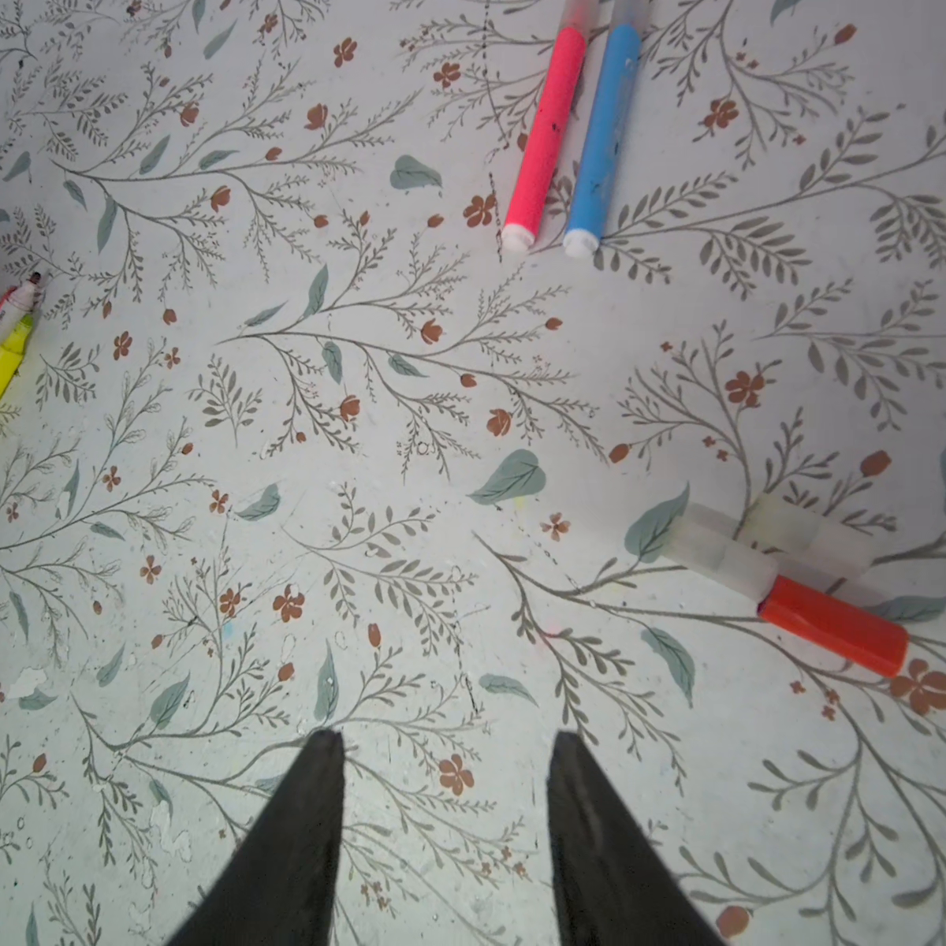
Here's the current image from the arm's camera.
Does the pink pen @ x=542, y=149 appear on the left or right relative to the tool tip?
right
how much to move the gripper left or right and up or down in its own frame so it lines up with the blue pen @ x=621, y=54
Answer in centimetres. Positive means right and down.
[+8.1, -13.3]
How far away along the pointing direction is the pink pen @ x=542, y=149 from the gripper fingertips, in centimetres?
20.9
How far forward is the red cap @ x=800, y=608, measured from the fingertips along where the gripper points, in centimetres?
7.0
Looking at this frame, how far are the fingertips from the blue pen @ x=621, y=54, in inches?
10.6
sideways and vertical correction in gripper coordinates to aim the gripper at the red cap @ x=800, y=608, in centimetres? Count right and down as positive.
[+11.7, +3.1]
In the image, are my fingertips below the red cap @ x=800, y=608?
yes
